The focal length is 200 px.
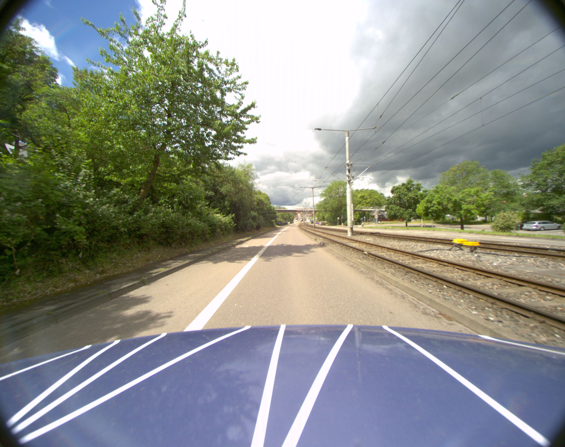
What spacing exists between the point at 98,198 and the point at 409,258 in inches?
490

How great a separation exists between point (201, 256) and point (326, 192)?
238ft

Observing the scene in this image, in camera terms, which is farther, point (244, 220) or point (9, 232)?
point (244, 220)

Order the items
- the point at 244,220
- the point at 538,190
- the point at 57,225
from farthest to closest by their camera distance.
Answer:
the point at 538,190
the point at 244,220
the point at 57,225

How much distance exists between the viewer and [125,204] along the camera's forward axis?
8388 millimetres

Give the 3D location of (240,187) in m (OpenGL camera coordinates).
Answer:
(-5.20, 4.66, -23.98)

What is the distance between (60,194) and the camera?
18.3 feet

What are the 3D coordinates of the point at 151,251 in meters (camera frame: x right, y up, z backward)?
(-5.81, -1.15, -8.75)

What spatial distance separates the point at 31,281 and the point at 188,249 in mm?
6904

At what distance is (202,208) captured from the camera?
624 inches

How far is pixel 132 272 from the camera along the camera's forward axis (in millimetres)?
6823

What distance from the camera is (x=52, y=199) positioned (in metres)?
4.59

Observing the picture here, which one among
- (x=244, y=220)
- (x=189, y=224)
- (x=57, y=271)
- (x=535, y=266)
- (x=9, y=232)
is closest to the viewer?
(x=9, y=232)

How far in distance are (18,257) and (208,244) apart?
32.8 ft

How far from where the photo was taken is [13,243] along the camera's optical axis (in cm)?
401

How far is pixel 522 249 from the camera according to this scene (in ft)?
27.9

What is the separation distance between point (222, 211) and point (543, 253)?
2198 centimetres

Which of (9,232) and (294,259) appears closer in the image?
(9,232)

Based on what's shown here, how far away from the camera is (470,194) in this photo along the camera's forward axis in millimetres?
28863

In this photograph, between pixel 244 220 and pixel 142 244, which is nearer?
pixel 142 244

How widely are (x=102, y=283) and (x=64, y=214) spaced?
2047 millimetres

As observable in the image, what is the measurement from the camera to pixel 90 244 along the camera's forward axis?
597 cm

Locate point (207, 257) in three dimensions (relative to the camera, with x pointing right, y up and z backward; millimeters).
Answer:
(-3735, -1559, -9760)
